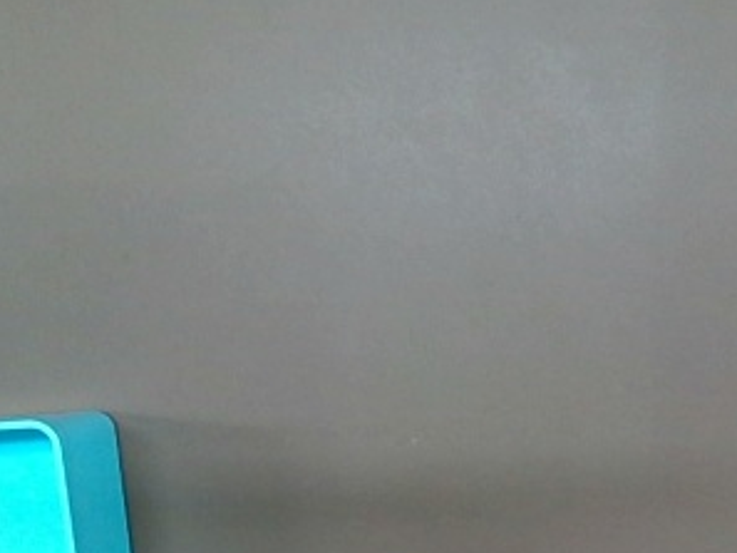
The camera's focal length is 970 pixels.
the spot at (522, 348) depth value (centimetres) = 57.3
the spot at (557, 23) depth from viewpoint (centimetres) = 56.9
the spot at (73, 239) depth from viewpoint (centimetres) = 59.8
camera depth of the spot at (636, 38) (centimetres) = 56.5
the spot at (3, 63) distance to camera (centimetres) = 60.0
